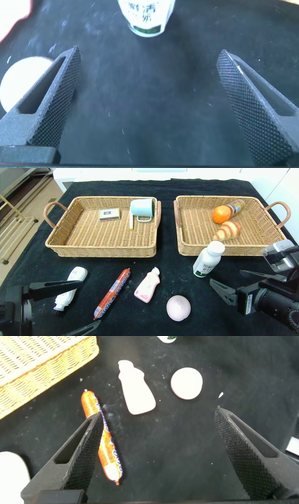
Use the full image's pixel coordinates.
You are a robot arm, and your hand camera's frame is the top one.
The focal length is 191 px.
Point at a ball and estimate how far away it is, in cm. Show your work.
Position in the image: (21, 79)
Edges: (0, 99), (39, 56)
Apparent size = sqrt((39 - 0)^2 + (99 - 56)^2) = 58 px
Physical size ≈ 6.4 cm
Depth = focal length * physical size / apparent size = 191 * 6.4 / 58 = 21.1 cm
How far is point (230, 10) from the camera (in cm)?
22.5
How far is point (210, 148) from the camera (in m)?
0.207
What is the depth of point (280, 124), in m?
0.075
